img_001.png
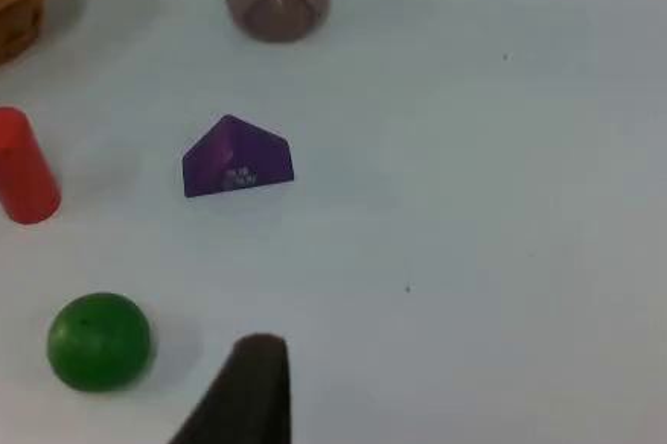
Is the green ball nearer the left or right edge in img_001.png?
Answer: left
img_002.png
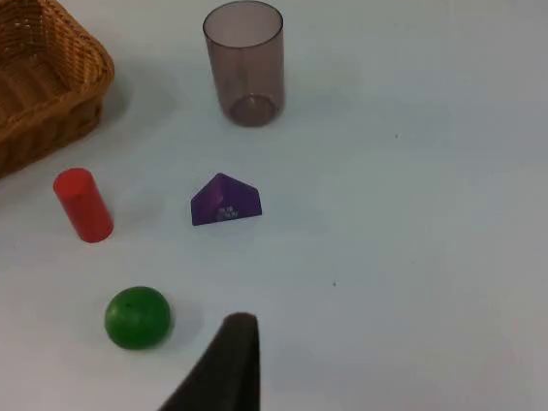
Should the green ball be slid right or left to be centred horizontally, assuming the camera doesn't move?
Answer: right
